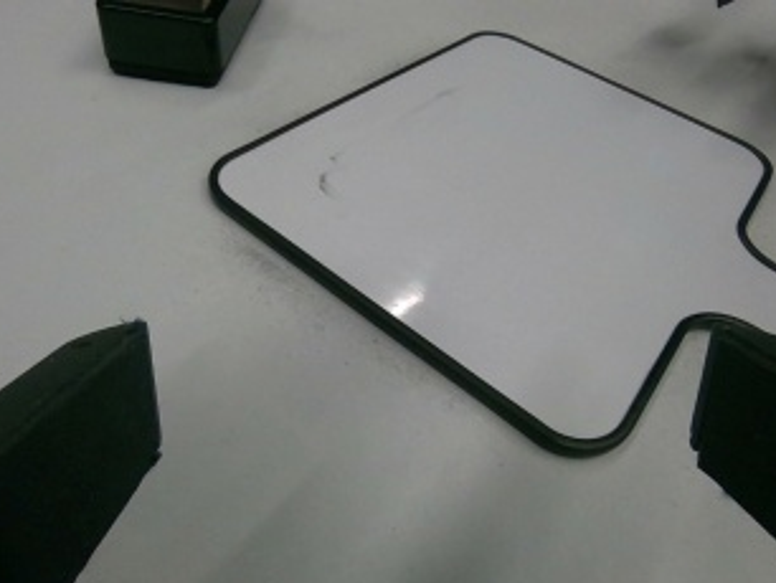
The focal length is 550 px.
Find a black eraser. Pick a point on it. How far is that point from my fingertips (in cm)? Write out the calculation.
Where the fingertips would meet: pixel (422, 340), depth ≈ 11.4 cm
Black eraser: pixel (171, 39), depth ≈ 22.4 cm
Forward = object depth - fingertip depth = 22.4 - 11.4 = 11.0 cm
Right of the fingertips ≈ -9.3 cm
Down from the fingertips ≈ -11.6 cm
Distance = √(forward² + right² + down²) = √(11.0² + (-9.3)² + (-11.6)²) = 18.5 cm
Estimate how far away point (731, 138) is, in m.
0.260
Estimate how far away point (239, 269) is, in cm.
17.5
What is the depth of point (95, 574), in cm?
11.6
